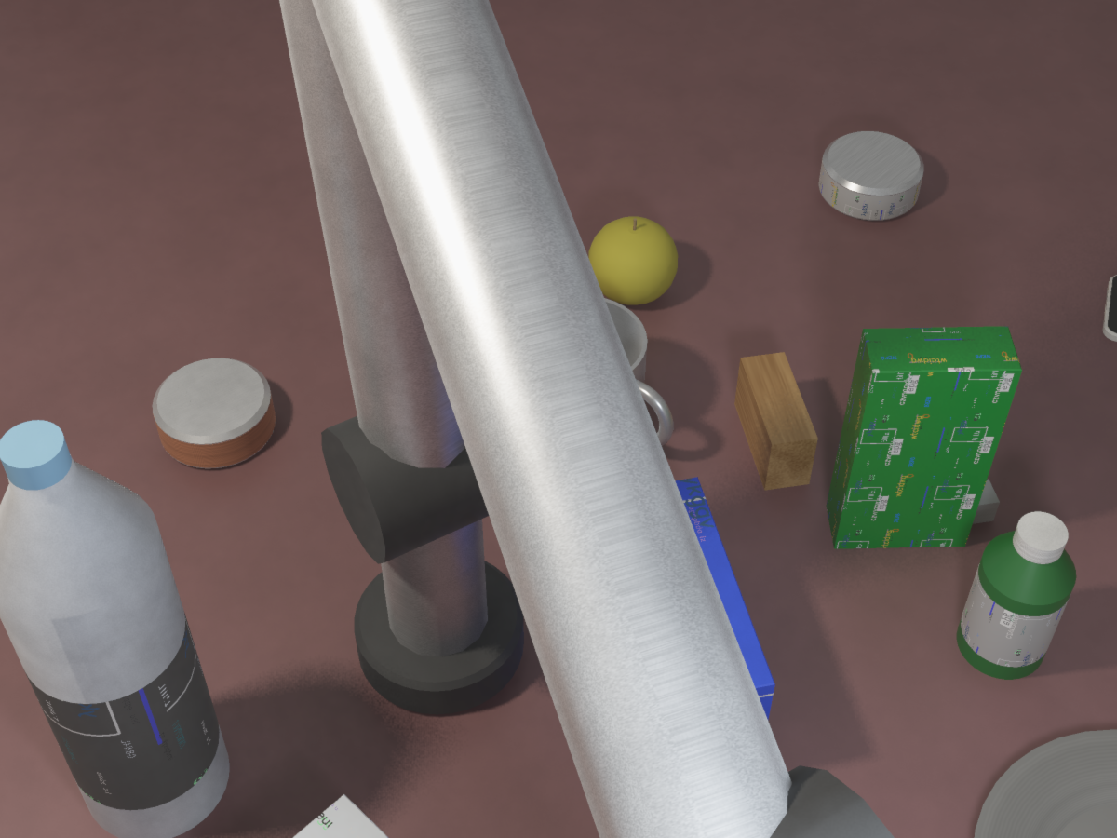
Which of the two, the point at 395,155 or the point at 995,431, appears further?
the point at 995,431

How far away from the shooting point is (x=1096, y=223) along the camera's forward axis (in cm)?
130.2

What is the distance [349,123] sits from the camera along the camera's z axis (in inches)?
27.26

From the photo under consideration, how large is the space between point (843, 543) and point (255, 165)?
0.624 meters

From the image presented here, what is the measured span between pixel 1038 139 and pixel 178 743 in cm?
92.7

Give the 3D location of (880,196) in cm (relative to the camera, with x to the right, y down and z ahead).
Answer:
(26.6, -18.4, 128.0)

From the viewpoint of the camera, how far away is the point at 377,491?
0.830 meters

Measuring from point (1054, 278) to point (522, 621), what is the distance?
21.94 inches

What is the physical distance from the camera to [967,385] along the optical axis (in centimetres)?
95.0

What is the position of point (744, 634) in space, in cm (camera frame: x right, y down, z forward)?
(11.0, 12.7, 91.2)

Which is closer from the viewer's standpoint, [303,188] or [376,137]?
[376,137]

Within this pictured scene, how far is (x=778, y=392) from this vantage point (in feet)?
3.618

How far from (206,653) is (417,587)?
184 millimetres

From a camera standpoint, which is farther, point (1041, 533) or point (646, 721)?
point (1041, 533)

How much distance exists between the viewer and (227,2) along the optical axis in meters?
1.522

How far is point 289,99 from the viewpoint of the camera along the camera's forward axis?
1.416 metres

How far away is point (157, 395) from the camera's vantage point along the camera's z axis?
1.120 metres
